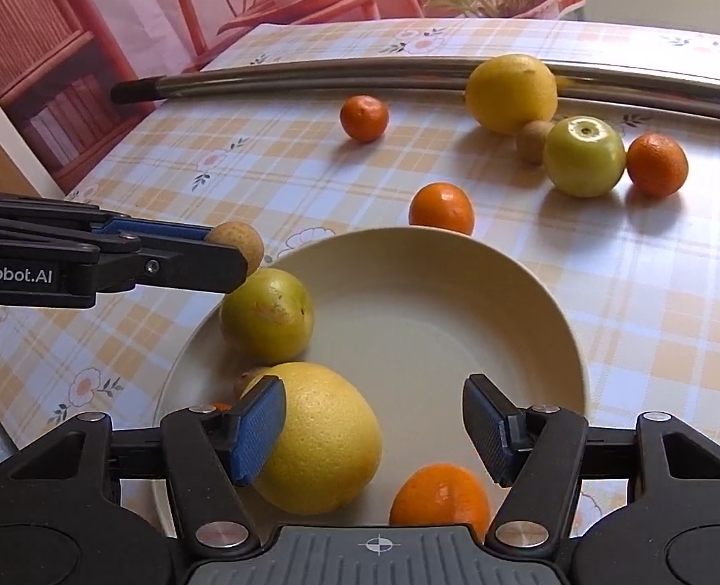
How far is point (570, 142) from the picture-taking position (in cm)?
24.8

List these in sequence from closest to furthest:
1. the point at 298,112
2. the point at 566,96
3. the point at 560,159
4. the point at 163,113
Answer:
the point at 560,159 < the point at 566,96 < the point at 298,112 < the point at 163,113

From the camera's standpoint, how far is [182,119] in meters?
0.52

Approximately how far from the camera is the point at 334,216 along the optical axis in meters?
0.33

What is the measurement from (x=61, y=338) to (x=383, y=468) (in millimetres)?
279

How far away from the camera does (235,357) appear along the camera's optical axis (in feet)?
0.87

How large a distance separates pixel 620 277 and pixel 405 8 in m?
0.82

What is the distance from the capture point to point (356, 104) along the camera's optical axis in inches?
13.90

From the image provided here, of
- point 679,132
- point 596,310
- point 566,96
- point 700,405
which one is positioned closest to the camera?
point 700,405

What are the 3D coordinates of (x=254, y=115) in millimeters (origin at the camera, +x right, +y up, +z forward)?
(-103, 170, 464)

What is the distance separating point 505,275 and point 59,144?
2.469 feet

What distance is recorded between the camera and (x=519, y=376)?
21.5 cm

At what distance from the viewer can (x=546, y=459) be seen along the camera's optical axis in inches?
3.03

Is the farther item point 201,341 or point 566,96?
point 566,96

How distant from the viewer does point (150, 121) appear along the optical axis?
550mm

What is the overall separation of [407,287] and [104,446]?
200 mm

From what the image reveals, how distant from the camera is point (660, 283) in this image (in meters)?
0.22

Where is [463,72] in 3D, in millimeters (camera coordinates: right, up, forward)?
(78, 167, 357)

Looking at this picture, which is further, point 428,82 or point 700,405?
point 428,82

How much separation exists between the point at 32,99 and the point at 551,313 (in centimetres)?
78.0

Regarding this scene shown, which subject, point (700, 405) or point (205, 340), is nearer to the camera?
point (700, 405)

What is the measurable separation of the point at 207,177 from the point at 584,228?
0.31m

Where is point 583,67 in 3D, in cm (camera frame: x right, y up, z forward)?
(15.6, 15.5, 30.6)
